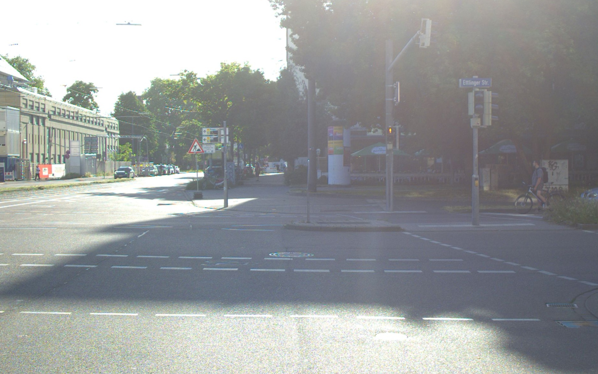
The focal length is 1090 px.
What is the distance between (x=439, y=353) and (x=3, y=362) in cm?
366

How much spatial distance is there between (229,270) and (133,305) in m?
4.20

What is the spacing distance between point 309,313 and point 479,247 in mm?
9517

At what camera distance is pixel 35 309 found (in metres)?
11.7

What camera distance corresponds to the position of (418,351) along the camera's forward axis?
951 cm

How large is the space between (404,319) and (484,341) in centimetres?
159

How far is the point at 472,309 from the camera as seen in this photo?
40.6ft

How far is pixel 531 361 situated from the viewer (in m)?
9.13

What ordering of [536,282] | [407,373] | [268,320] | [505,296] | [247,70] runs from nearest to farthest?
1. [407,373]
2. [268,320]
3. [505,296]
4. [536,282]
5. [247,70]

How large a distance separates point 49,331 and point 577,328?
5.30m

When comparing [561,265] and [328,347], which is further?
[561,265]

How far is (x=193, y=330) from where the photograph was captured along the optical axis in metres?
10.5

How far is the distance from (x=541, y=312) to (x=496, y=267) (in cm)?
490

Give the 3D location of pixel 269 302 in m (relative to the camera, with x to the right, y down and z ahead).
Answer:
(-0.34, 1.35, 12.83)

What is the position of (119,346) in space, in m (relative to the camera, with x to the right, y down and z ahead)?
(-1.56, 1.37, 9.48)

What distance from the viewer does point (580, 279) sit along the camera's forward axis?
1558cm

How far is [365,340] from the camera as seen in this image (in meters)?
10.0

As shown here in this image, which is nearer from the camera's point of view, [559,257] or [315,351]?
[315,351]

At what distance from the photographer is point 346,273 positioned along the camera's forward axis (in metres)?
16.3

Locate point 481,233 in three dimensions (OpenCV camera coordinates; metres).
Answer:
(3.95, 1.00, 23.62)

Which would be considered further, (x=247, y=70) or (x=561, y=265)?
(x=247, y=70)

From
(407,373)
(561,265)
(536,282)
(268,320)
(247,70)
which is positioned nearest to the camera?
(407,373)

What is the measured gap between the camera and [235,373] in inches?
328
